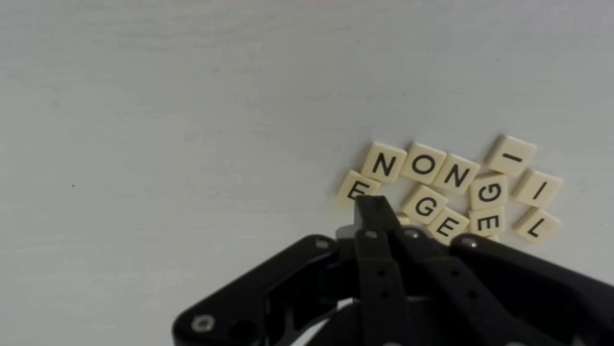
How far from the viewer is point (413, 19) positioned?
156mm

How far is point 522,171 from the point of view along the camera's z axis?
0.187 metres

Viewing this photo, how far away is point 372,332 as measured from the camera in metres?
0.073

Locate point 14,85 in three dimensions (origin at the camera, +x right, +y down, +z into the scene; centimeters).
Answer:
(-14.0, -4.2, 17.0)

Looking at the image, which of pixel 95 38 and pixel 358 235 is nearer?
pixel 358 235

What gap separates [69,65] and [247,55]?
8.3cm

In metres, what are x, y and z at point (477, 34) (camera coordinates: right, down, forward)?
(0.077, -0.062, 0.159)

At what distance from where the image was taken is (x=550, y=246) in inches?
8.21

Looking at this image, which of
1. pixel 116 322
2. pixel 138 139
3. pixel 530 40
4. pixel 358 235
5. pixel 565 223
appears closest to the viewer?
pixel 358 235

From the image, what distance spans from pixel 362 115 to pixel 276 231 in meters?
0.083

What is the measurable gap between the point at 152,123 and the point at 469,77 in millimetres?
155

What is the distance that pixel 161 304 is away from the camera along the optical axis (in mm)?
230

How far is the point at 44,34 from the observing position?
0.160 meters

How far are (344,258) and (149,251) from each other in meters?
0.140

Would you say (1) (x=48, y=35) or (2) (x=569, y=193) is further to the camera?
(2) (x=569, y=193)

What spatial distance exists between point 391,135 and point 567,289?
102 mm

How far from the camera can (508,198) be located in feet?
0.636

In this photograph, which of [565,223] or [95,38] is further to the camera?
[565,223]

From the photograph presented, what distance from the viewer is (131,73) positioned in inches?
6.57

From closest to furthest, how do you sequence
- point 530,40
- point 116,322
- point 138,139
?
point 530,40 → point 138,139 → point 116,322

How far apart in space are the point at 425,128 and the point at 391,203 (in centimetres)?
4.5

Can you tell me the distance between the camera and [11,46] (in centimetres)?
16.2

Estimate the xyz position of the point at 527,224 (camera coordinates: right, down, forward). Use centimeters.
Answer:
(12.4, 2.9, 19.7)
